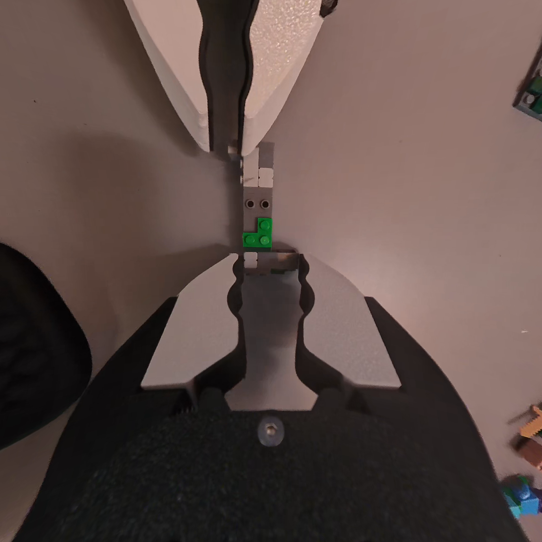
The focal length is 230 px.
Between the point at <471, 215> and the point at <109, 61>, the one closer to the camera is the point at <109, 61>.
Between the point at <13, 59> and the point at <194, 24>, the one closer to the camera is the point at <194, 24>.
Relative to the camera, the point at <295, 291> sits at a depth of 155 mm.
The point at <28, 398> sits 135 mm from the camera.
Measured in 3D, the distance from the point at <109, 61> to the point at <253, 385> is 219 mm.
